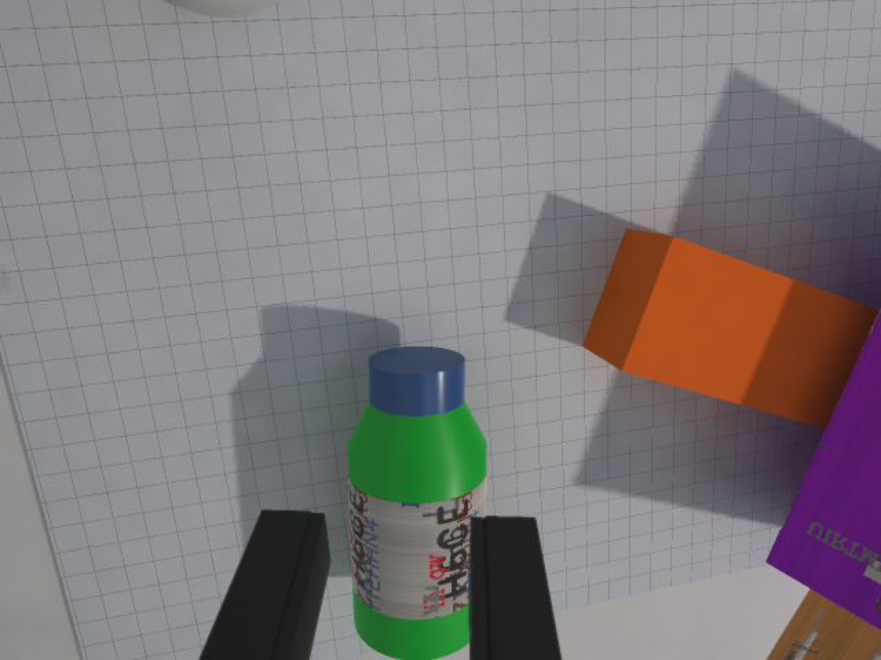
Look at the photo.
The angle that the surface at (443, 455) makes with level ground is 30 deg.
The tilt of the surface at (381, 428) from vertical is 36 deg.
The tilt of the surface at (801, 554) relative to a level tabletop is 60 deg.
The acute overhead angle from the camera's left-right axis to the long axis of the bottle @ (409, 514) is 90 deg.
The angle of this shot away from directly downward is 18 deg.
